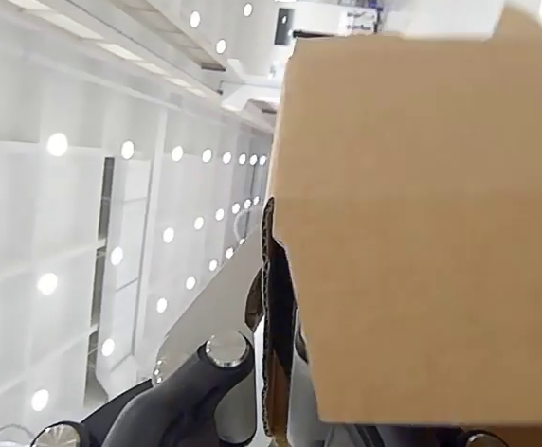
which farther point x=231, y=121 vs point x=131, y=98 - Point x=231, y=121.
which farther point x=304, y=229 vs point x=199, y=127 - Point x=199, y=127.
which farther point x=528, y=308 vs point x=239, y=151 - Point x=239, y=151.
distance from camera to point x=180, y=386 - 0.08 meters.
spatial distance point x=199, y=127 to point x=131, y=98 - 1.33 meters.
